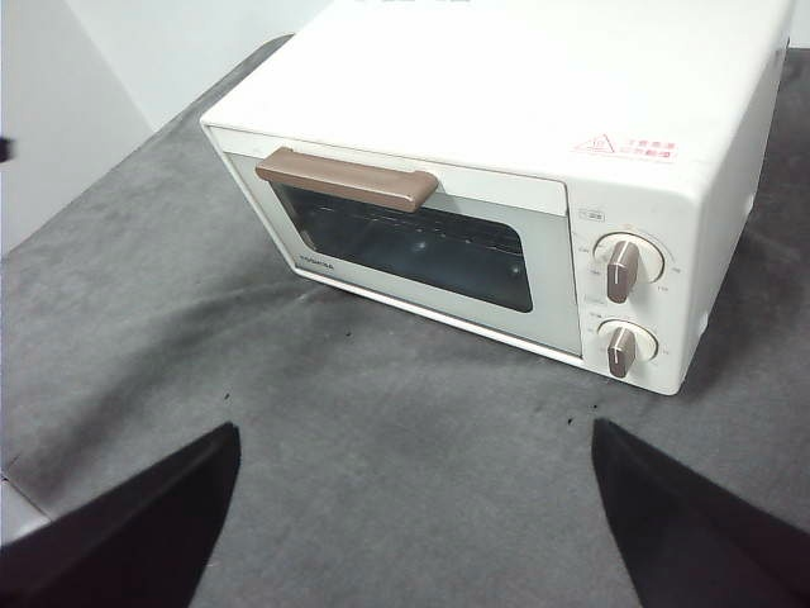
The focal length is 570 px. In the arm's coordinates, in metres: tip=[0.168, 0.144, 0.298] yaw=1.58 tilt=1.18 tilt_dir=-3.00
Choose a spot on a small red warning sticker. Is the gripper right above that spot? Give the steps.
Small red warning sticker: at (637, 148)
Going straight down, the gripper lands: below the picture
Gap right in the picture ≈ 0.092 m
Gap up in the picture ≈ 0.186 m
Picture right, in the arm's axes = (cos(yaw), sin(yaw)) = (cos(1.58), sin(1.58)) = (-0.009, 1.000)
Picture up, in the arm's axes = (-sin(yaw), cos(yaw)) = (-1.000, -0.009)
Move = gap right × picture right + gap up × picture up = 0.092 × (-0.009, 1.000) + 0.186 × (-1.000, -0.009) = (-0.187, 0.090) m
Target = tip + move = (0.168, 0.144) + (-0.187, 0.090) = (-0.019, 0.234) m
Length of the move = √((-0.187)² + 0.090²) = 0.208 m
Lined up (within 0.02 m)? 0.208 ≥ 0.02, so no
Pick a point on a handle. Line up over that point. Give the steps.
Handle: at (403, 190)
Going straight down, the gripper lands: below the picture
Gap right in the picture ≈ -0.033 m
Gap up in the picture ≈ 0.216 m
Picture right, in the arm's axes = (cos(yaw), sin(yaw)) = (cos(1.58), sin(1.58)) = (-0.009, 1.000)
Picture up, in the arm's axes = (-sin(yaw), cos(yaw)) = (-1.000, -0.009)
Move = gap right × picture right + gap up × picture up = -0.033 × (-0.009, 1.000) + 0.216 × (-1.000, -0.009) = (-0.216, -0.035) m
Target = tip + move = (0.168, 0.144) + (-0.216, -0.035) = (-0.048, 0.109) m
Length of the move = √((-0.216)² + (-0.035)²) = 0.219 m
Lined up before the move (within 0.02 m)? 0.219 ≥ 0.02, so no
